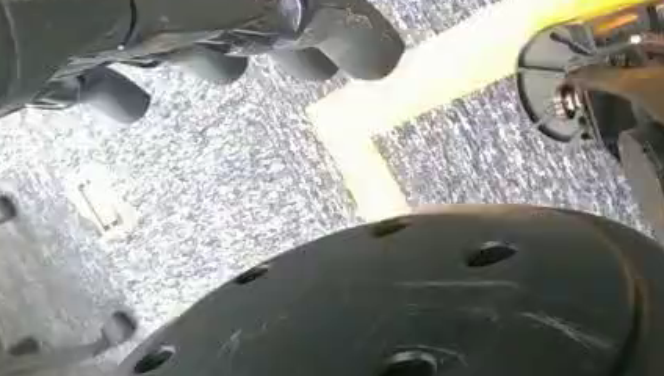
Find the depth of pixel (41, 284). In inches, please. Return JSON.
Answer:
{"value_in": 30.5}
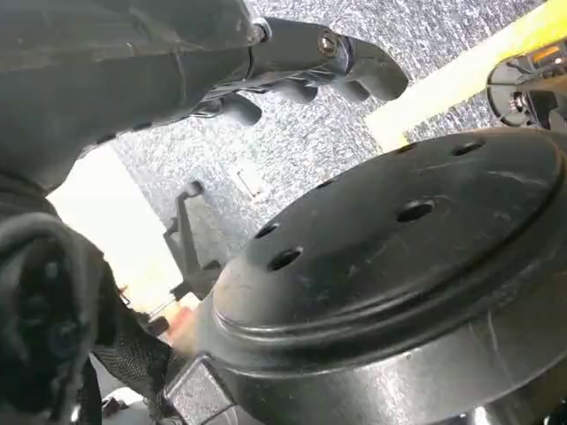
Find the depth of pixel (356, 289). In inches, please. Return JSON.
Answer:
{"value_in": 2.7}
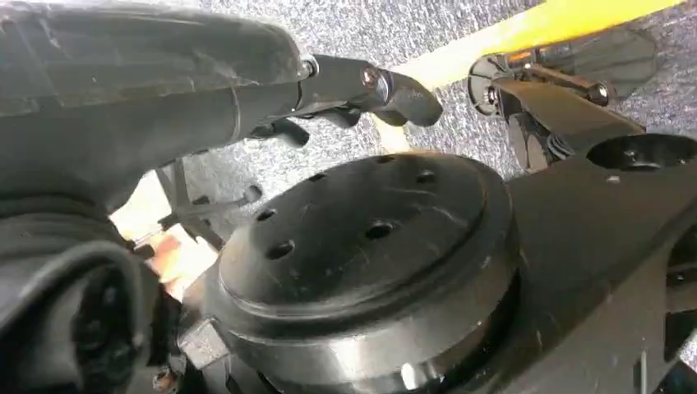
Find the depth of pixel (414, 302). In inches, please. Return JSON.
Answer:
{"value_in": 3.4}
